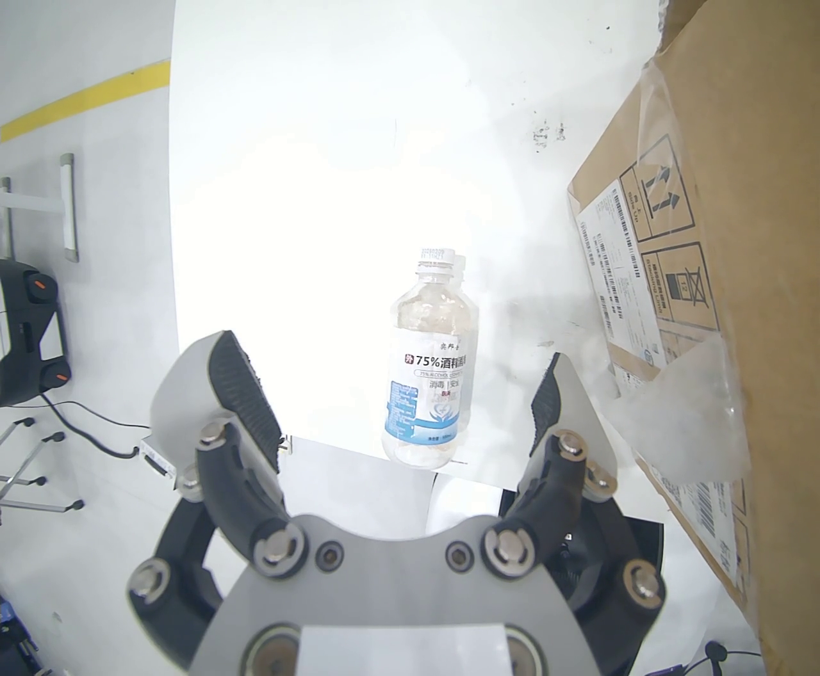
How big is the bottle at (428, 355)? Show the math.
Actual size ≈ 17.5 cm
Edges: (419, 467), (437, 248)
Size in pixels = sqrt((437 - 419)^2 + (467 - 248)^2) = 220 px
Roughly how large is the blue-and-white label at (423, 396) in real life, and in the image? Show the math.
Actual size ≈ 8.8 cm
Edges: (418, 443), (431, 333)
Size in pixels = sqrt((431 - 418)^2 + (443 - 333)^2) = 111 px
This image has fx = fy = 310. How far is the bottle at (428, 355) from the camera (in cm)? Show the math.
Depth = focal length * actual size / size in pixels = 310 * 17.5 / 220 = 24.7 cm
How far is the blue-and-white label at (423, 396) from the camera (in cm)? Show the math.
Depth = focal length * actual size / size in pixels = 310 * 8.8 / 111 = 24.6 cm
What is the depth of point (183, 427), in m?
0.09
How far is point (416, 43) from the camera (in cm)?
24.9
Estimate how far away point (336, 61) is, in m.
0.27
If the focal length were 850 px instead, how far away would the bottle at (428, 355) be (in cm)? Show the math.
Depth = focal length * actual size / size in pixels = 850 * 17.5 / 220 = 67.6 cm
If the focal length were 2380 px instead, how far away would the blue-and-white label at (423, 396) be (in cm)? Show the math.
Depth = focal length * actual size / size in pixels = 2380 * 8.8 / 111 = 188.7 cm
